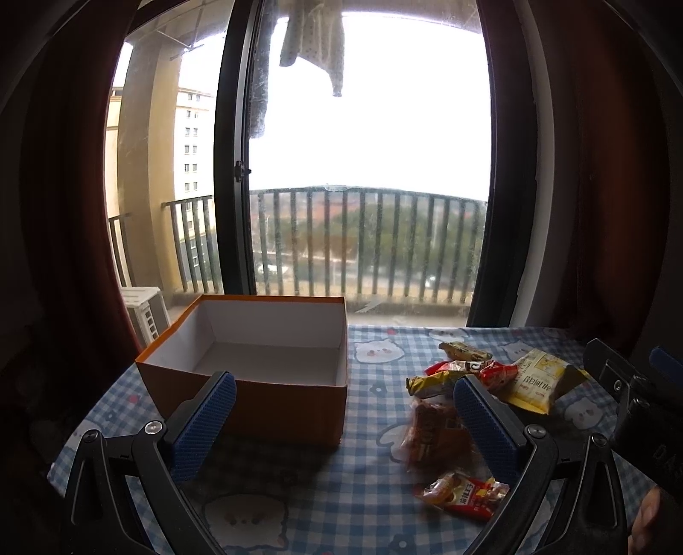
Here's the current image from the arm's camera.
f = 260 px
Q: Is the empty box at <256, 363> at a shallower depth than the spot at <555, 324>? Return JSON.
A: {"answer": true}
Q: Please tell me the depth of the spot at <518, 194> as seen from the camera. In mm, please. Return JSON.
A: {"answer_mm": 573}
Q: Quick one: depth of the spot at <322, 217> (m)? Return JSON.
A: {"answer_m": 0.716}
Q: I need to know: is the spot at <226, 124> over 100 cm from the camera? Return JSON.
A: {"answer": false}
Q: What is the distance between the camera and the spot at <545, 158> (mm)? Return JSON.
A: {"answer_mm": 471}
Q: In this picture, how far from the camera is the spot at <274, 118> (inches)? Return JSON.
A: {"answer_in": 23.3}
